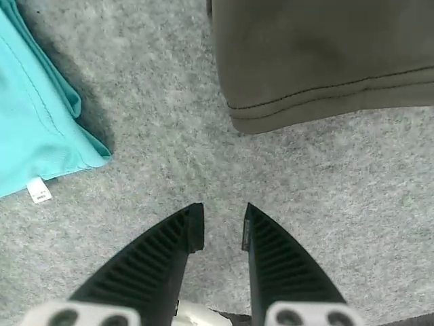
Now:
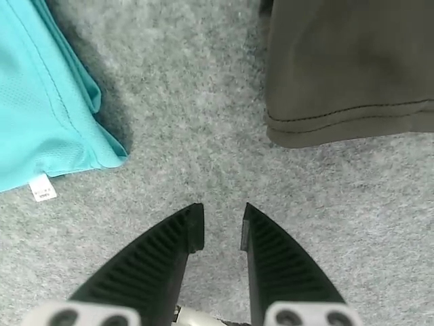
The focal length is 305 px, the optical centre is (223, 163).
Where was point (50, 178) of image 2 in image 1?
[45, 181]
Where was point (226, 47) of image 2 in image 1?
[186, 48]
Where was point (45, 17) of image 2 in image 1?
[25, 36]
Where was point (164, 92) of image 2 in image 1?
[137, 93]
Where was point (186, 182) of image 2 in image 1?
[168, 176]
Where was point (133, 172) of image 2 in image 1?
[118, 171]
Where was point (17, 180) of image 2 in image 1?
[16, 186]
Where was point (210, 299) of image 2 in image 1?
[204, 291]
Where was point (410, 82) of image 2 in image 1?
[348, 63]
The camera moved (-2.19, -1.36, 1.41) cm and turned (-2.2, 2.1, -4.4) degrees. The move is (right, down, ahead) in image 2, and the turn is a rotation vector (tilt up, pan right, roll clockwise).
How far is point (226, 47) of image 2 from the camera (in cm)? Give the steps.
Match in image 1: (186, 48)
Lens distortion: small
Without the rotation = (186, 48) rotated by (2.2, -2.1, 4.4) degrees = (184, 31)
Shift in x = 184 − 226 = -42 px
Pixels from centre = 184 − 223 = -39 px
Depth = (focal length × move right − pixels from centre × move ahead) / shift = (305 × (-2.19) − (-39) × 1.41) / (-42) = (-667.95 − (-54.99)) / (-42) = -612.96 / (-42) = 14.6 cm
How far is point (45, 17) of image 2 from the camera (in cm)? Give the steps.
Match in image 1: (25, 36)
Lens distortion: small
Without the rotation = (25, 36) rotated by (2.2, -2.1, 4.4) degrees = (16, 3)
Shift in x = 16 − 45 = -29 px
Pixels from centre = 16 − 223 = -207 px
Depth = (focal length × move right − pixels from centre × move ahead) / shift = (305 × (-2.19) − (-207) × 1.41) / (-29) = (-667.95 − (-291.87)) / (-29) = -376.08 / (-29) = 13.0 cm
